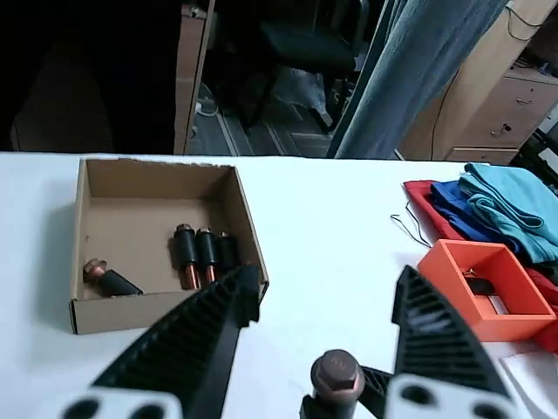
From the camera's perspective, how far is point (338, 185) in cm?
53.9

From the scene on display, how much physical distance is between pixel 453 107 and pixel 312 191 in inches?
55.32

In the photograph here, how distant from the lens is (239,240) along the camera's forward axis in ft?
1.286

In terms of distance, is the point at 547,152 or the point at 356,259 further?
the point at 547,152

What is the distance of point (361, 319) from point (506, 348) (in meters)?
0.168

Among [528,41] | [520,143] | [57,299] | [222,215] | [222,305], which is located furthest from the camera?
[520,143]

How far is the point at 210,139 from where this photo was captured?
5.091ft

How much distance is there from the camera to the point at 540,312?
42.6 cm

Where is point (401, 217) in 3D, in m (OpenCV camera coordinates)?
(0.165, 0.012, 0.530)

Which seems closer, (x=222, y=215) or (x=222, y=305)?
(x=222, y=305)

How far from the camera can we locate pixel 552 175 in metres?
1.936

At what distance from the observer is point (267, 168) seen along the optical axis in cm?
51.7

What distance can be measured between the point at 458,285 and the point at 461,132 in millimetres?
1407

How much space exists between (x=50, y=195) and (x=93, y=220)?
0.053 m

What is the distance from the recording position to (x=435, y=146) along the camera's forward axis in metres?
1.759

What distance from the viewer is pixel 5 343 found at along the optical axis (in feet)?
0.951

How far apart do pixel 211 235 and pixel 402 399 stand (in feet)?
1.089

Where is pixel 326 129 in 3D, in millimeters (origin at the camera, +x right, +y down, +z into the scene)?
(223, -370, 1845)

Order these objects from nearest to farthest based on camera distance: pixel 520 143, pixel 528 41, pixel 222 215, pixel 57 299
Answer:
pixel 57 299 → pixel 222 215 → pixel 528 41 → pixel 520 143

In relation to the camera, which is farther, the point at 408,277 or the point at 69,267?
the point at 69,267

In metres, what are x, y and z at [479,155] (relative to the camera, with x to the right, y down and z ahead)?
(0.912, -0.240, 1.801)

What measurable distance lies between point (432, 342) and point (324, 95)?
6.526ft

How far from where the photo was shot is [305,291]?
401mm
